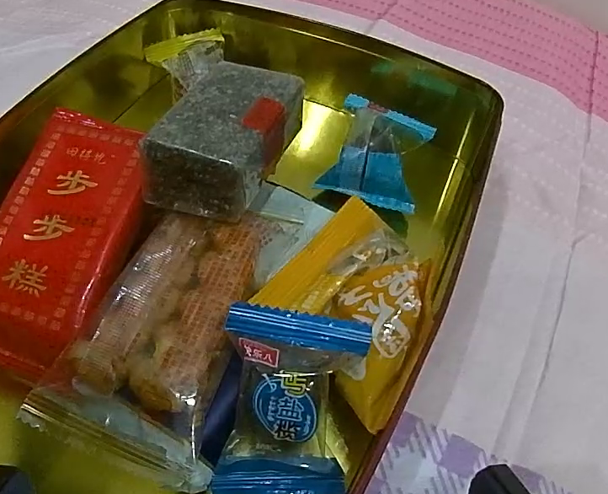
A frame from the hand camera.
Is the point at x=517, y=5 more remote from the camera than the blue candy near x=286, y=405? yes
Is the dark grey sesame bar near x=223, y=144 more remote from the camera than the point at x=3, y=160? no
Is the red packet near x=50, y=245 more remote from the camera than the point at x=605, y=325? no
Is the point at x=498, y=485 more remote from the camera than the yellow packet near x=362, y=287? no
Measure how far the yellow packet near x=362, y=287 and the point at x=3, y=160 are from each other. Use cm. around 15.2 centimetres
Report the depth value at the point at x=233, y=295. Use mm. around 158 millimetres
